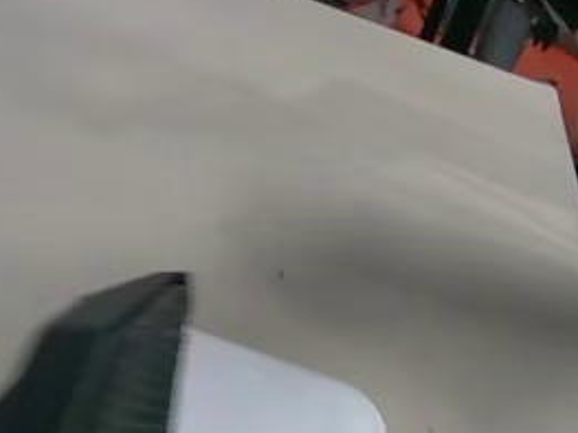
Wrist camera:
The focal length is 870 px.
How far into the scene is the point at <275, 392>, counting from the camera (centimeters)? 25.6 cm
Could you estimate how far the point at <396, 425> is from the camera (centimeters)? 26.6 cm
Would you say the point at <58, 431> is behind the point at <119, 154>, depth-wise, from the camera's view? Yes or no? no
